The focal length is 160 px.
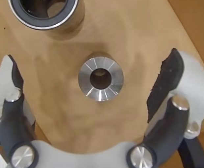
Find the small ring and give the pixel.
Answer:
(100,79)

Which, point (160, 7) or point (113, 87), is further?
point (160, 7)

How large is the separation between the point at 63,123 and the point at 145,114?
95 millimetres

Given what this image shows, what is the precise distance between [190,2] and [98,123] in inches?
6.12

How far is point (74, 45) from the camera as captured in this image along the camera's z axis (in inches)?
6.59

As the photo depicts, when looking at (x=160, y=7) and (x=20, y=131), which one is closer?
(x=20, y=131)

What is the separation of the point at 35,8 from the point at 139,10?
104mm

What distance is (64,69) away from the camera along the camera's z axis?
0.176 m

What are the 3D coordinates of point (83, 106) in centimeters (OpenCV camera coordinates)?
(-2.2, 2.5, 18.8)

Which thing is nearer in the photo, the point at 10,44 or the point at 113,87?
the point at 113,87

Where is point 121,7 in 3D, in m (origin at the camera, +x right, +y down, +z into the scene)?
(0.021, -0.080, 0.156)

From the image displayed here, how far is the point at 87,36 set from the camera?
16.5 cm

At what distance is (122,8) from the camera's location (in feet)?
0.511

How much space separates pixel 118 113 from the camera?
0.623 feet

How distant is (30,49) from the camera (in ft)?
0.553

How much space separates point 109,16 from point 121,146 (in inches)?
5.16

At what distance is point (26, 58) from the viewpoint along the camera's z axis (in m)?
0.172

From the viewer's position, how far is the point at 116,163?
6.4 centimetres
